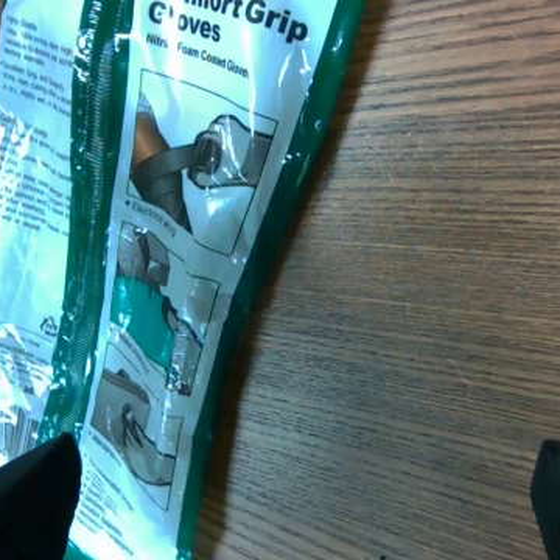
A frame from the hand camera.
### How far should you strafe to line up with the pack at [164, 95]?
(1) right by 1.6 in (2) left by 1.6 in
(2)

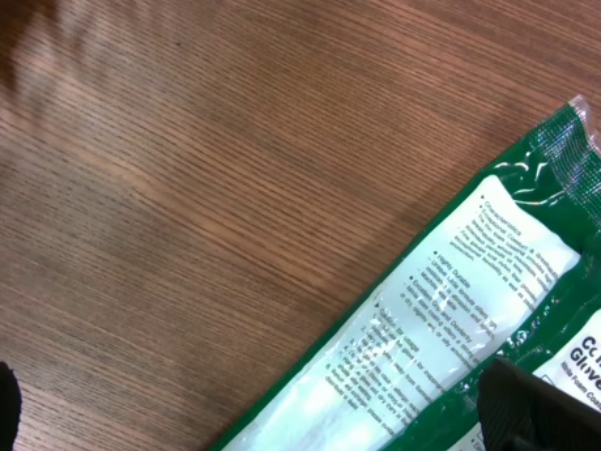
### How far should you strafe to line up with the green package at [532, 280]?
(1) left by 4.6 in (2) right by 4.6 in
(2)

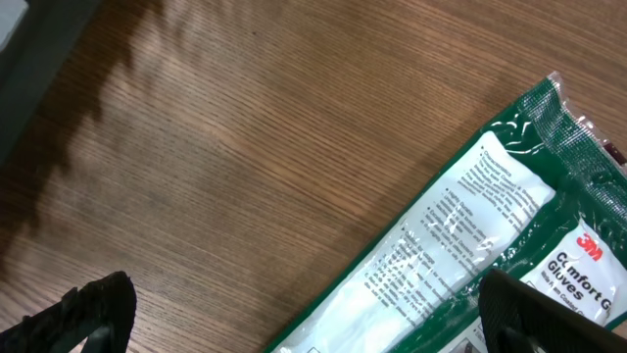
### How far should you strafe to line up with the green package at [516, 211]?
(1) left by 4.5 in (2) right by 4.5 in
(2)

